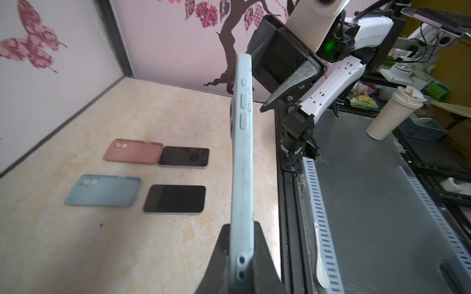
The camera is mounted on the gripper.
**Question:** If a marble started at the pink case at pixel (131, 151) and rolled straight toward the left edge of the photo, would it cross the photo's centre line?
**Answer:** No

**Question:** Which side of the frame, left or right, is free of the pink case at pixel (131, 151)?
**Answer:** Right

